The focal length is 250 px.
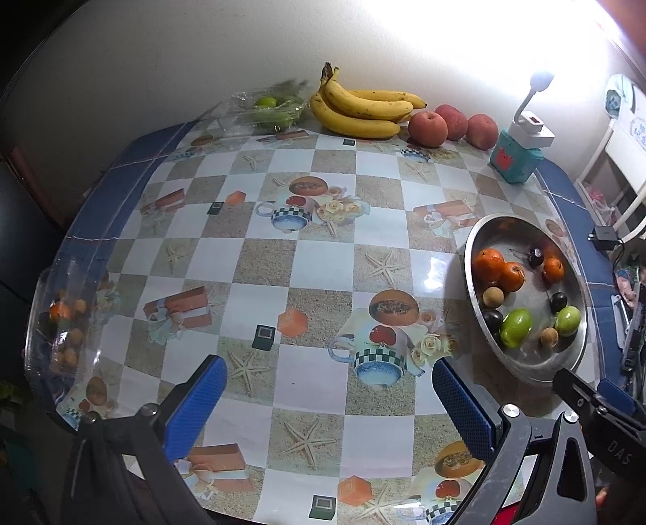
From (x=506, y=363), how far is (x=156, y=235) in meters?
0.468

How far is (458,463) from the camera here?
0.171 m

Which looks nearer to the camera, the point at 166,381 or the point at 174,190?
the point at 166,381

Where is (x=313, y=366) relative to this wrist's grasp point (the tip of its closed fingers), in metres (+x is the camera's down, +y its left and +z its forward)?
(0.042, 0.013, 0.095)

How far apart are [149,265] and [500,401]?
0.467 metres

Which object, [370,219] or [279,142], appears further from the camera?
[279,142]

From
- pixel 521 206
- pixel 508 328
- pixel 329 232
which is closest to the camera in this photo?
pixel 508 328

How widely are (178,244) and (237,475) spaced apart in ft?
0.950

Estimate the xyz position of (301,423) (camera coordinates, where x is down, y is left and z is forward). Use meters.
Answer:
(0.128, 0.024, 0.201)

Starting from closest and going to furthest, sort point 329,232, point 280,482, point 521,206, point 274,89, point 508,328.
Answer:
point 280,482, point 508,328, point 329,232, point 521,206, point 274,89

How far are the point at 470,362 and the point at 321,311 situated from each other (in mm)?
168

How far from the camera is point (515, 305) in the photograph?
0.247m

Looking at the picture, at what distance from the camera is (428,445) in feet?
0.609

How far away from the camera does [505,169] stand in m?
0.342

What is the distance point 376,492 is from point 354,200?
341 millimetres

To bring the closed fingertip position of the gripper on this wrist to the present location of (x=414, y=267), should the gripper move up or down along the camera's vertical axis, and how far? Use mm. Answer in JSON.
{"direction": "up", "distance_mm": 54}

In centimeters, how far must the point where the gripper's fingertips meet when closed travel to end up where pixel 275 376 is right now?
11.5

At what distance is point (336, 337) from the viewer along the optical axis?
23.7cm

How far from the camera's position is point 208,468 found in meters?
0.173

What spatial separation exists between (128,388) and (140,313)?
0.097 metres

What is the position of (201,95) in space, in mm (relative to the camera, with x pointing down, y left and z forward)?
(-463, 309, 417)

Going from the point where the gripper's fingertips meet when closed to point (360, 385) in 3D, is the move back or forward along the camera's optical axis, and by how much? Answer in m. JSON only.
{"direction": "forward", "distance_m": 0.086}

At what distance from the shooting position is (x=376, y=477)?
17.4cm

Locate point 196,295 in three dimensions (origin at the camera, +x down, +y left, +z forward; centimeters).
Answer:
(1.2, 15.1, 25.9)

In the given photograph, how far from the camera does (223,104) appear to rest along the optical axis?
15.67 inches

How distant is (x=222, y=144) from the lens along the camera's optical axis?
1.287 ft

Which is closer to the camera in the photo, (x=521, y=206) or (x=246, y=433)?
(x=246, y=433)
